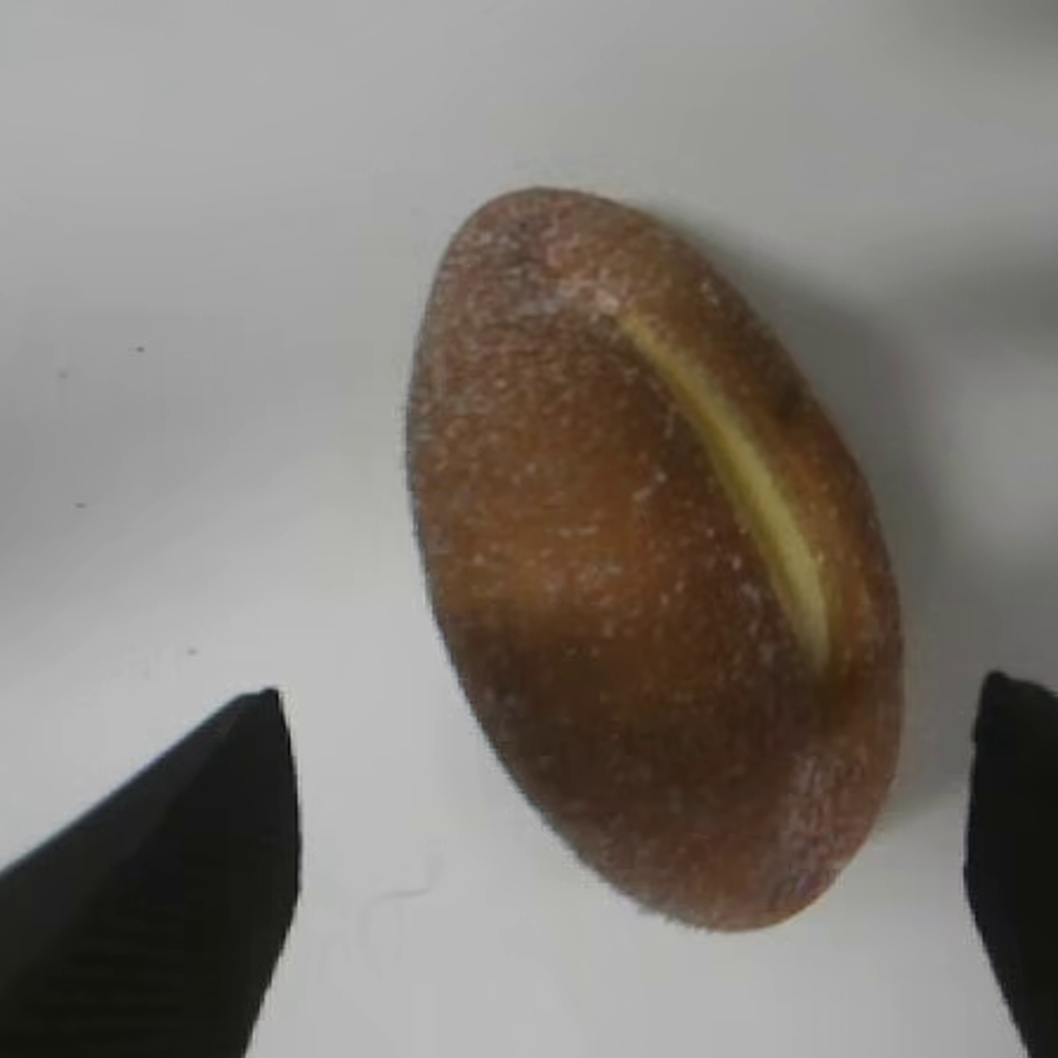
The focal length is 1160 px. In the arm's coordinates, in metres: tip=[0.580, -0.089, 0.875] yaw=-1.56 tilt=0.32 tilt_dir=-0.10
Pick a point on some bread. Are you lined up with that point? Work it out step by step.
Bread: at (662, 584)
Spot straight below the gripper: (621, 708)
Gap right in the picture ≈ 0.005 m
Gap up in the picture ≈ 0.016 m
Picture right, in the arm's axes = (cos(yaw), sin(yaw)) = (cos(-1.56), sin(-1.56)) = (0.011, -1.000)
Picture up, in the arm's axes = (-sin(yaw), cos(yaw)) = (1.000, 0.011)
Move = gap right * picture right + gap up * picture up = 0.005 * (0.011, -1.000) + 0.016 * (1.000, 0.011) = (0.016, -0.005) m
Target = tip + move = (0.580, -0.089) + (0.016, -0.005) = (0.596, -0.094) m
Distance to move = sqrt(0.016^2 + (-0.005)^2) = 0.017 m
Lined up (within 0.02 m)? 0.017 < 0.02, so yes
